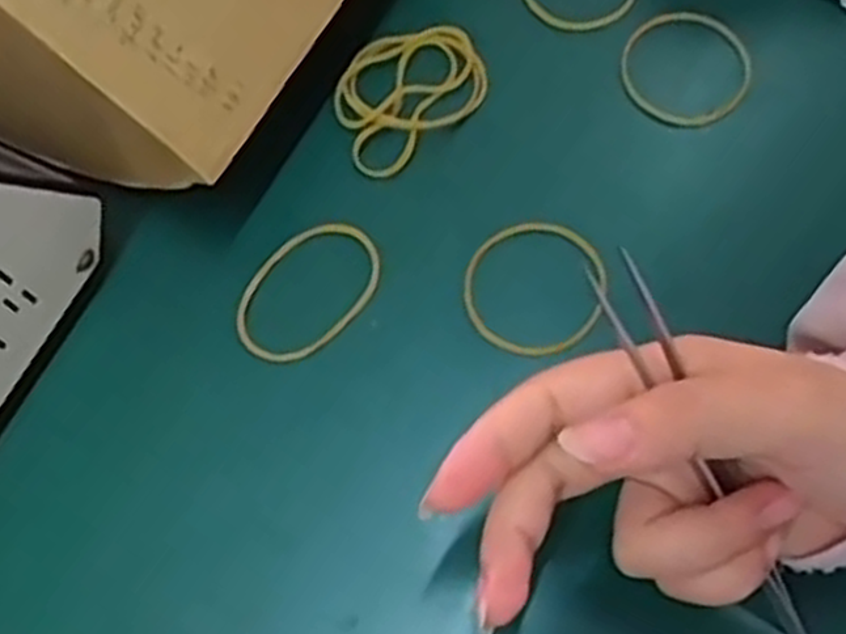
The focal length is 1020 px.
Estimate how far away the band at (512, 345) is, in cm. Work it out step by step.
Edges: (461, 286), (604, 286)
True size ≈ 4.5 cm
Apparent size = 604 − 461 = 143 px
Depth = focal length × true size / apparent size = 1020 × 4.5 / 143 = 32.1 cm
